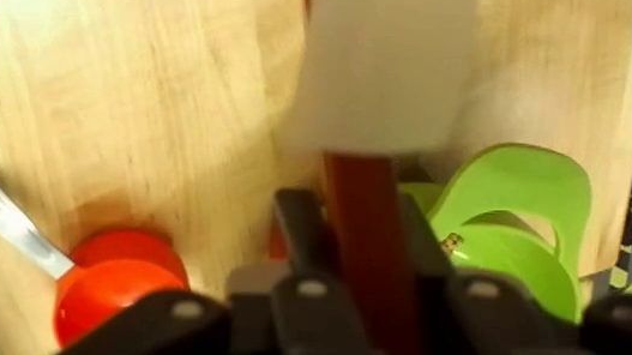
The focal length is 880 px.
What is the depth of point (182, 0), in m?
0.401
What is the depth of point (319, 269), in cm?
13.7
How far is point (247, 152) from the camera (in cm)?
46.0
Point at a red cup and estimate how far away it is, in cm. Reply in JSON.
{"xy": [126, 259], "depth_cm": 43.9}
